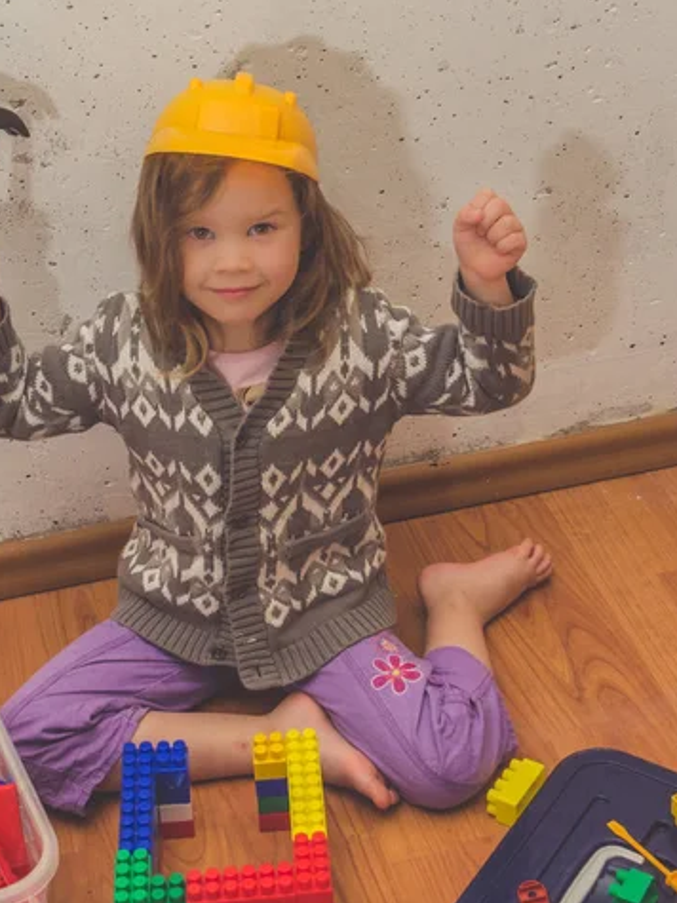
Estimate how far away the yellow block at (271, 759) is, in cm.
105.9
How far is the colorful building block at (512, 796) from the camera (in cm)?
110.3
